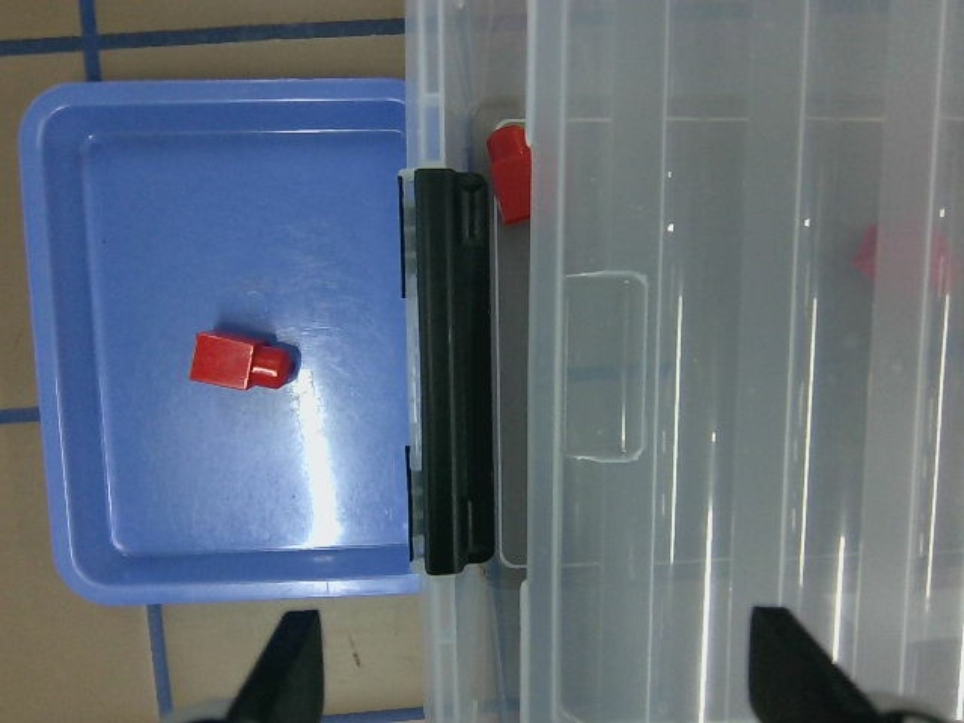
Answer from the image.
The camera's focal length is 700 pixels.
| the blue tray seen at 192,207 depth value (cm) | 45.9 |
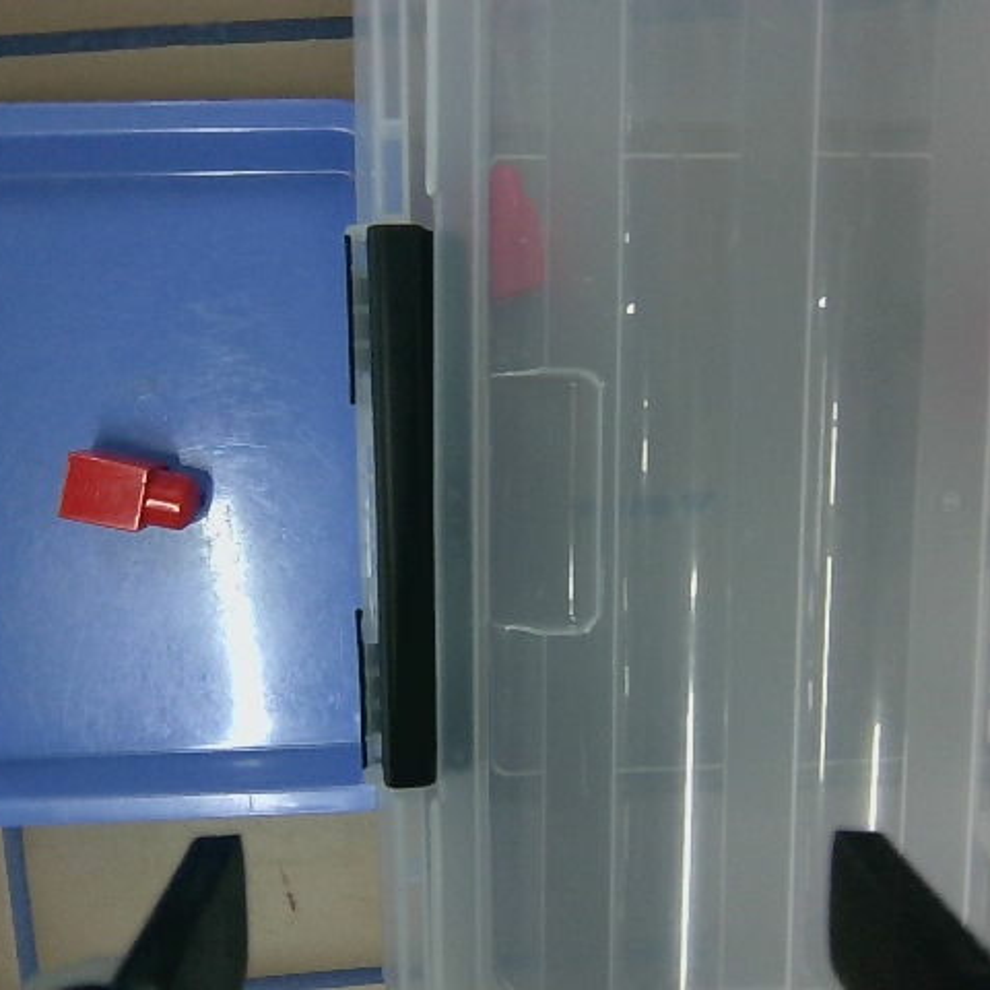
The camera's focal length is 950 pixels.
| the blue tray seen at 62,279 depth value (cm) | 45.5 |
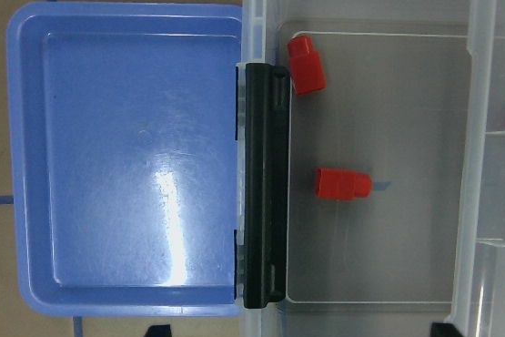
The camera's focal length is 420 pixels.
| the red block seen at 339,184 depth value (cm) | 44.6 |
